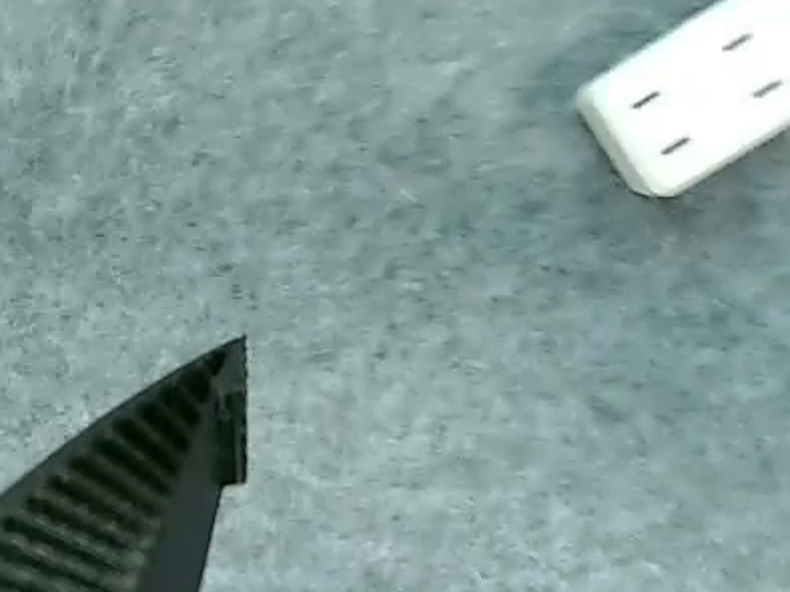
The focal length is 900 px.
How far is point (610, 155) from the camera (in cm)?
21.1
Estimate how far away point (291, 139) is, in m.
0.227
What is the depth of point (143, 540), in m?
0.095
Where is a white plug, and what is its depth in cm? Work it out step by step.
Position in the image: (754, 63)
Opposite edges: (692, 19), (767, 138)
Span in pixels = √((767 − 692)² + (138 − 19)²) = 141 px
True span ≈ 3.0 cm
Depth = focal length × true span ÷ span in pixels = 900 × 3.0 ÷ 141 = 19.1 cm
